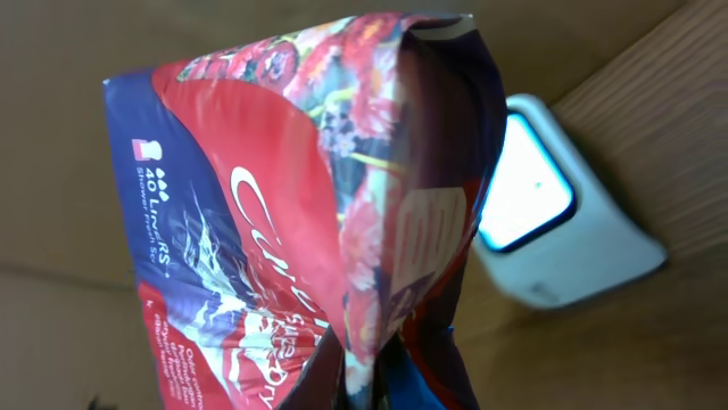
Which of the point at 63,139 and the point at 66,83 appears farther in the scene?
the point at 63,139

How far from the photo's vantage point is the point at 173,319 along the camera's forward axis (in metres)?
0.128

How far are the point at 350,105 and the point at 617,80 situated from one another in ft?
0.991

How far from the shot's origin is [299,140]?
7.8cm

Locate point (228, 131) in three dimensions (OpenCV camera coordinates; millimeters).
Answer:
(-34, -19, 95)

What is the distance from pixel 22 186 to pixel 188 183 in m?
0.429

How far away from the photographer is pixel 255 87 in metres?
0.086

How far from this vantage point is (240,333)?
0.115m

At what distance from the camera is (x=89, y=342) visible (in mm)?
680

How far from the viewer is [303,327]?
0.105 m

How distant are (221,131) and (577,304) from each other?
10.47 inches

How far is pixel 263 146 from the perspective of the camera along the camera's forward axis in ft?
0.286

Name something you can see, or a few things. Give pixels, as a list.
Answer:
- scanner window (523,187)

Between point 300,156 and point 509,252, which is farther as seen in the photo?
point 509,252

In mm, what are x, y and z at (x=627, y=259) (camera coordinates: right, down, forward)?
(159, 33, 218)

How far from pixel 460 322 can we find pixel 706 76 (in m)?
0.257

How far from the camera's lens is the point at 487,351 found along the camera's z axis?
313 millimetres

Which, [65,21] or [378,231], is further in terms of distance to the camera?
[65,21]
